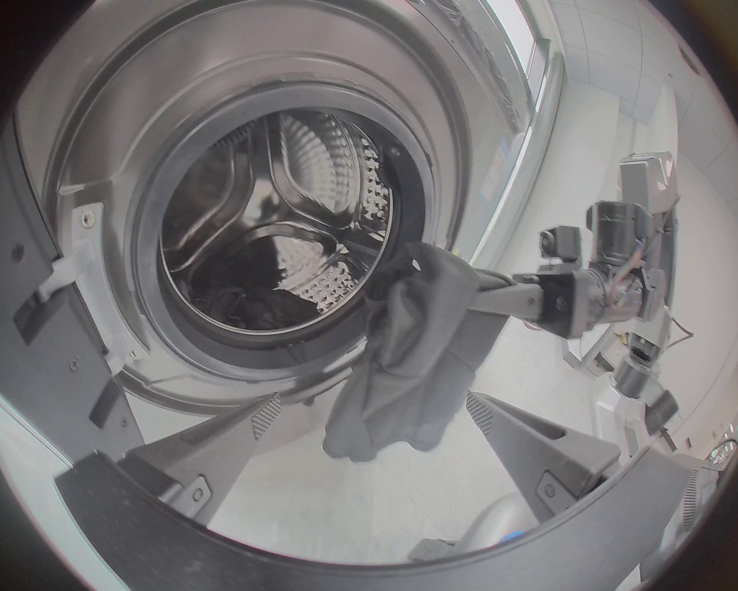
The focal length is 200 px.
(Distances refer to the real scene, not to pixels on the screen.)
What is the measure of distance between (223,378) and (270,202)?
1.056 feet

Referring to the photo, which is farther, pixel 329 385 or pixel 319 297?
pixel 319 297

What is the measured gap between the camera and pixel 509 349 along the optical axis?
1078mm

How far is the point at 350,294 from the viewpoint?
363 mm

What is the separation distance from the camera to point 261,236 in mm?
392

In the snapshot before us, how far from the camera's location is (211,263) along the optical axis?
0.352 m

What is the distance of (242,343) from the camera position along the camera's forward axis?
0.239 metres

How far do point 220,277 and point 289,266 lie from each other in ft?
0.559

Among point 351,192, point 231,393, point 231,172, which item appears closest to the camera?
point 231,393

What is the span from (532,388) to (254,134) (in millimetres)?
1447

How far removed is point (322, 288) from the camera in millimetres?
518

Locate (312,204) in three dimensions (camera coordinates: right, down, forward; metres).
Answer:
(-0.127, -0.206, 0.424)

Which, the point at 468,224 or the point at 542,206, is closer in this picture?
the point at 468,224

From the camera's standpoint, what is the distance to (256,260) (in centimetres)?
42.3

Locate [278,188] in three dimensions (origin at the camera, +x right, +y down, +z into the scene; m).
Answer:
(-0.174, -0.207, 0.341)

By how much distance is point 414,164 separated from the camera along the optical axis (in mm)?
172

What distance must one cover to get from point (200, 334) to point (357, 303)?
0.796 feet
